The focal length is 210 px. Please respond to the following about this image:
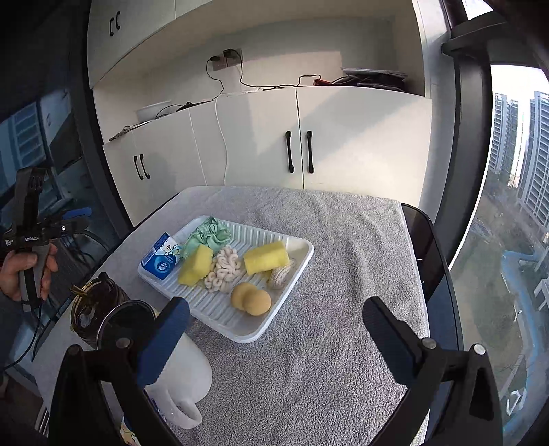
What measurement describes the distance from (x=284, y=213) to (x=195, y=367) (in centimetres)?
37.1

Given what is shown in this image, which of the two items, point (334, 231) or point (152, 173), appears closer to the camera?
point (334, 231)

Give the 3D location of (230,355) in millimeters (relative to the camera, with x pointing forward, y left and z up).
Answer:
(229, 56, -146)

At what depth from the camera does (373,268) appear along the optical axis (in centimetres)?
31.5

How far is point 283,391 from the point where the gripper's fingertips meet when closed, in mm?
145

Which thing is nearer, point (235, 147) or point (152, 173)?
point (235, 147)

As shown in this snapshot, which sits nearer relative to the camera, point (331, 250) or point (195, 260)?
point (195, 260)

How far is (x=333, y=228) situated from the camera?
40.9 cm

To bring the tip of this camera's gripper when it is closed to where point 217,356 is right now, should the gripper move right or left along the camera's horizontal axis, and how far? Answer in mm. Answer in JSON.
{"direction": "left", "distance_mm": 74}

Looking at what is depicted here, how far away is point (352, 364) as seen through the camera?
20.1 centimetres

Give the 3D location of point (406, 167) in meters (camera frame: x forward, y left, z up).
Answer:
(0.495, -0.376, 0.203)

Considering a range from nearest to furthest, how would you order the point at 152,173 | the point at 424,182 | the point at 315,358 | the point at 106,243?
the point at 315,358 < the point at 424,182 < the point at 152,173 < the point at 106,243

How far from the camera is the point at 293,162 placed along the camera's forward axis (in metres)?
0.61

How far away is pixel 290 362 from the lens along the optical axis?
21.4 centimetres

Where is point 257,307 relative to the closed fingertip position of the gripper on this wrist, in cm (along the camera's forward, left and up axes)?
(11.6, 2.3, -4.7)

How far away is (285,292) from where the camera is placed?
0.26 metres

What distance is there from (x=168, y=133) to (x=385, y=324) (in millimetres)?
882

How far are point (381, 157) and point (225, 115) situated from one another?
49.5 cm

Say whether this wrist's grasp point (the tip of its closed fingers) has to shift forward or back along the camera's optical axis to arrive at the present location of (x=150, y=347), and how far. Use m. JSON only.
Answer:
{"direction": "back", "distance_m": 0.066}

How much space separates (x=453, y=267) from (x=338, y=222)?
0.58 meters

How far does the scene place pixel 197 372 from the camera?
17.2 cm

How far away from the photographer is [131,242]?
1.504 ft

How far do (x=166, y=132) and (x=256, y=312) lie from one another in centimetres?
78.6

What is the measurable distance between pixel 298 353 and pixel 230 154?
63.6cm

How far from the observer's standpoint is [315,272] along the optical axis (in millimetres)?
327

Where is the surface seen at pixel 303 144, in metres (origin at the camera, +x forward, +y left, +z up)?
(0.567, -0.082, 0.274)

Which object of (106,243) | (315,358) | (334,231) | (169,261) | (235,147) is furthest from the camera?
(106,243)
